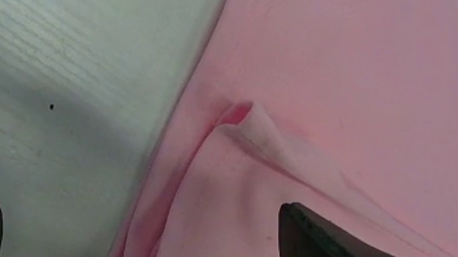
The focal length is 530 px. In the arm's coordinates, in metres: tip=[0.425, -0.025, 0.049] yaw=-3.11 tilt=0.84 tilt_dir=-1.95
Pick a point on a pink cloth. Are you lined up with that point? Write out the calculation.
Pink cloth: at (390, 79)
Going straight down, the gripper lands at: (106, 189)
Offset right in the image ≈ 0.122 m
Offset up in the image ≈ 0.038 m
Image right, in the arm's axes = (cos(yaw), sin(yaw)) = (cos(-3.11), sin(-3.11)) = (-1.000, -0.032)
Image up, in the arm's axes = (-sin(yaw), cos(yaw)) = (0.032, -1.000)
Move = offset right × image right + offset up × image up = 0.122 × (-1.000, -0.032) + 0.038 × (0.032, -1.000) = (-0.121, -0.042) m
Target = tip + move = (0.425, -0.025) + (-0.121, -0.042) = (0.304, -0.067) m
Distance to move = √((-0.121)² + (-0.042)²) = 0.128 m
Lined up (within 0.02 m)? 0.128 ≥ 0.02, so no
